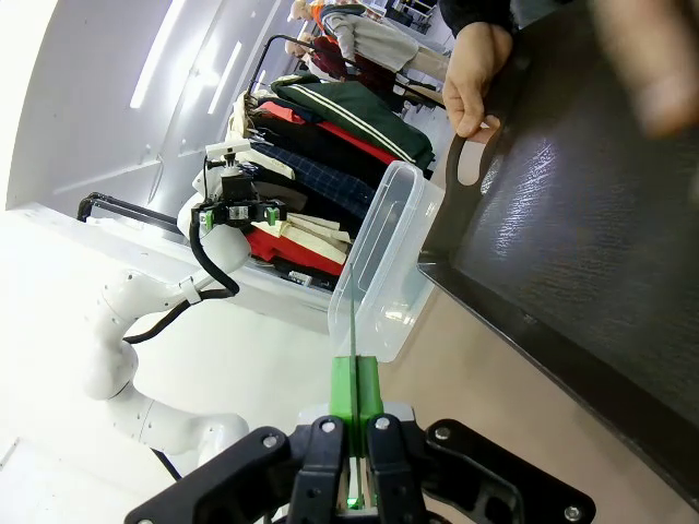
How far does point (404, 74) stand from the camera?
2.956 m

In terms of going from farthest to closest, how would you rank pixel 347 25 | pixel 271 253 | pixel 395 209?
pixel 347 25
pixel 271 253
pixel 395 209

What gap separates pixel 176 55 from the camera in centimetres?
310.7

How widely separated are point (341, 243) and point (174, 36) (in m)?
2.674

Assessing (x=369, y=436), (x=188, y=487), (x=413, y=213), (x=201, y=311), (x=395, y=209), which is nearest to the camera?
(x=188, y=487)

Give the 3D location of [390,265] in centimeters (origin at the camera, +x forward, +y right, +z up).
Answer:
(55.2, 5.7, 0.6)

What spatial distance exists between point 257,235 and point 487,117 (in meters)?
1.724

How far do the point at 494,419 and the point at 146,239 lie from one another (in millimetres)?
2147

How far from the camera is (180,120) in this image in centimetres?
400.6

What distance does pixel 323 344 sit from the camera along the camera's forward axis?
6.359 ft

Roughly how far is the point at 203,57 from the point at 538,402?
15.329 ft

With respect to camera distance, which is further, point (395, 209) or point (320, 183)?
point (320, 183)

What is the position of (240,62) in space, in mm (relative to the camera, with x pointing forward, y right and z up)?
(5061, -1597, 3029)

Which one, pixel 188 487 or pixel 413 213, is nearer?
pixel 188 487

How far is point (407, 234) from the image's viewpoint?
53.8 centimetres

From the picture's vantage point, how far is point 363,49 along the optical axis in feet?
8.829

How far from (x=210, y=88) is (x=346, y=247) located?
148.87 inches

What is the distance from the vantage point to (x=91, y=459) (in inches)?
82.32

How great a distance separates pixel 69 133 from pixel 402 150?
2.106m

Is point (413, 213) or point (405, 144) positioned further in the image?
point (405, 144)

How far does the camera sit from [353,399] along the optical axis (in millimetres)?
127

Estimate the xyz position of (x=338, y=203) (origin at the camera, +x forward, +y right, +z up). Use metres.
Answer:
(1.796, -0.056, 0.306)

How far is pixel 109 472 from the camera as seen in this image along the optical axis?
213.1cm
